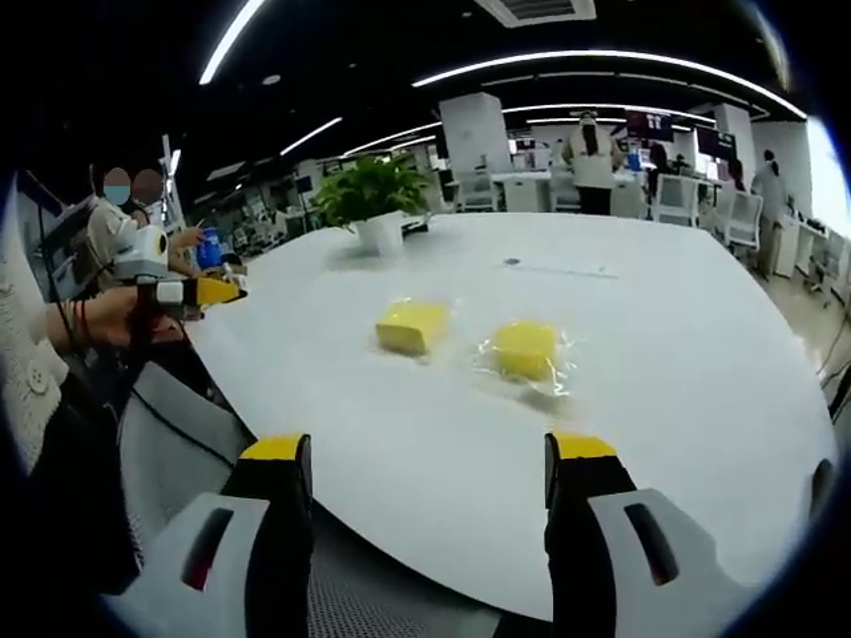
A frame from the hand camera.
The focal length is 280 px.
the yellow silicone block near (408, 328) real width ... 9.8 cm.
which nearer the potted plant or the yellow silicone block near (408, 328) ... The yellow silicone block.
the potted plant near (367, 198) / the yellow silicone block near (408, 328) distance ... 49.0 cm.
